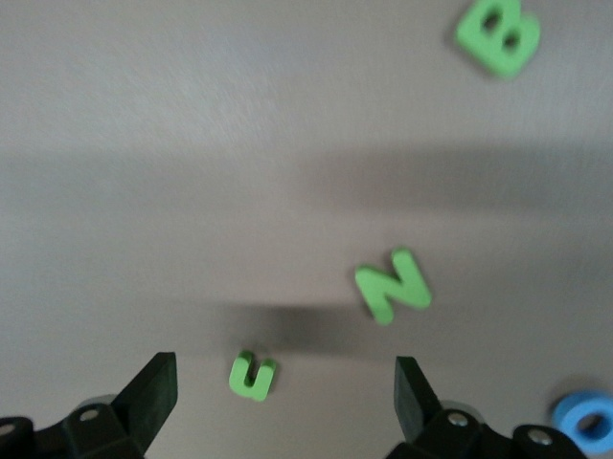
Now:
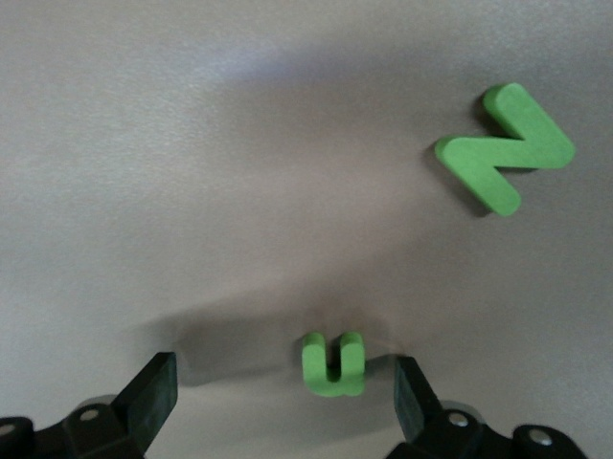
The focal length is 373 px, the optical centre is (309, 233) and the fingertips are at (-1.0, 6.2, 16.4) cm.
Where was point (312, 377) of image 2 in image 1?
[235, 379]
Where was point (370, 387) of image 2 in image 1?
[269, 399]
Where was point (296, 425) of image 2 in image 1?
[213, 407]
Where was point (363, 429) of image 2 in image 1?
[256, 425]
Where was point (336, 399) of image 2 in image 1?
[246, 399]
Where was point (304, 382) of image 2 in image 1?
[228, 381]
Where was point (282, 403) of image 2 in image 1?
[209, 390]
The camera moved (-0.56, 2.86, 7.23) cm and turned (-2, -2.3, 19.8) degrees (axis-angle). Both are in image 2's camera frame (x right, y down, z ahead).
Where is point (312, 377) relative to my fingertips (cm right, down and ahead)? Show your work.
Same point in image 1: (235, 379)
Lens distortion: small, but the shift is too small to rely on once the turn is undone
Depth by eye: about 13.9 cm
Right of the camera = (x - centre x) * depth / focal length = (312 - 309) * 13.9 / 373 = 0.1 cm
Down from the camera = (y - centre y) * depth / focal length = (377 - 233) * 13.9 / 373 = 5.4 cm
Offset = (right, down, depth) - fingertips = (0.1, 5.4, 13.9) - (-1.0, 6.2, 16.4) = (1.1, -0.8, -2.5) cm
If I closed now, would that point be between the fingertips? maybe
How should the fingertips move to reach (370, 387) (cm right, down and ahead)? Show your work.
Same point in image 1: (269, 399)
Lens distortion: small
Corrected for the turn = (269, 399) rotated by (2, 2.3, -19.8) degrees = (340, 385)
Disparity in x = 340 - 370 = -30 px
Pixels from centre = 340 - 309 = 31 px
Depth = (focal length * move right - pixels from centre * move ahead) / disparity = (373 * (-0.56) - 31 * 7.23) / (-30) = (-208.88 - 224.13) / (-30) = -433.01 / (-30) = 14.4 cm
Right of the camera = (x - centre x) * depth / focal length = (370 - 309) * 14.4 / 373 = 2.4 cm
Down from the camera = (y - centre y) * depth / focal length = (387 - 233) * 14.4 / 373 = 5.9 cm
Offset = (right, down, depth) - fingertips = (2.4, 5.9, 14.4) - (-1.0, 6.2, 16.4) = (3.4, -0.3, -2.0) cm
If I closed now, would that point be between the fingertips? maybe
